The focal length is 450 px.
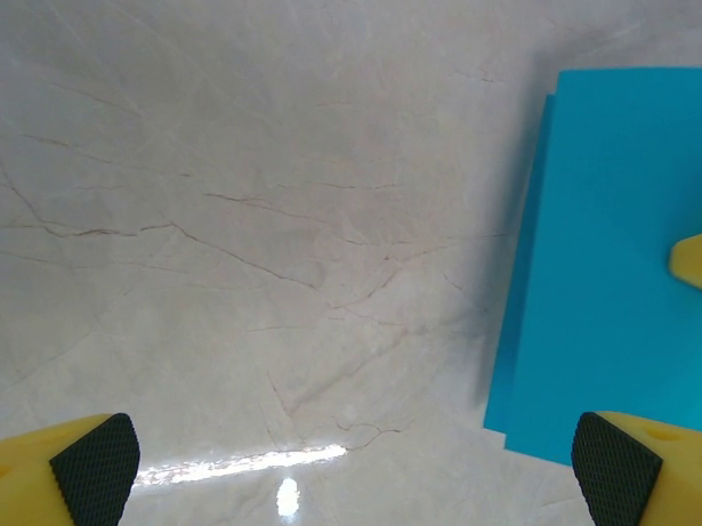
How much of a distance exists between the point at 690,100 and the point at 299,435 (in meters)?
0.227

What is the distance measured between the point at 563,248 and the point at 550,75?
0.373ft

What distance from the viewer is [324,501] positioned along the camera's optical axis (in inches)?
7.50

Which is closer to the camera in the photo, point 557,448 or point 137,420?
point 137,420

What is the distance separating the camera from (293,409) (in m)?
0.180

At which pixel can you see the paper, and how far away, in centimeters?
(613,266), 20.3 centimeters

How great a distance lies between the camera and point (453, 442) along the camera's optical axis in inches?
9.10

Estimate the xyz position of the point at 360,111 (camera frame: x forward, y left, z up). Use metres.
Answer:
(0.190, -0.004, 0.064)

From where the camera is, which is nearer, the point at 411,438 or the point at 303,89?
the point at 303,89

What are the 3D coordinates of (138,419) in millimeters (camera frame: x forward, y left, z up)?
(149, 71, -53)

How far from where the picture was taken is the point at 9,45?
0.126m

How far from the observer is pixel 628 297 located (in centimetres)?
19.9

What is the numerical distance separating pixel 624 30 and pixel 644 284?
0.667 feet

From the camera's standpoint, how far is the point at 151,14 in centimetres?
14.5

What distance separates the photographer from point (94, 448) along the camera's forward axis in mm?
79

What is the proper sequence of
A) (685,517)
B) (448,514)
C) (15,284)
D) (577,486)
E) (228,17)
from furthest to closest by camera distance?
(577,486) > (448,514) > (228,17) > (15,284) > (685,517)

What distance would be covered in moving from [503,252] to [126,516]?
0.680 feet

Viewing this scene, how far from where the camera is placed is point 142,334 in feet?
0.486
